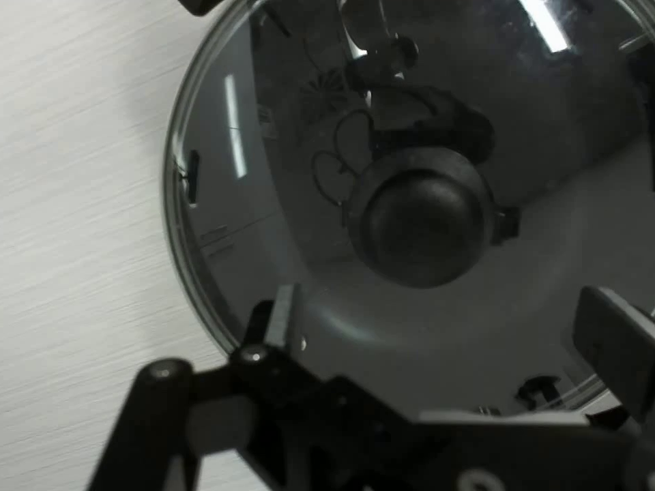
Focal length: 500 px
Prompt: Where along the depth axis is pixel (99, 406), counting from the camera? Measure in cm. Leave out the unit.
Response: 41.8

Prompt: how far away is pixel (276, 408) from the camera in this shot
Measure in cm. Leave out the unit.
Response: 9.9

Prompt: Hey, which is nearer the camera, pixel (89, 369) or pixel (367, 196)?
Response: pixel (367, 196)

Prompt: Camera distance of pixel (117, 337)? Measure in cm. Leave out the unit.
Response: 40.1

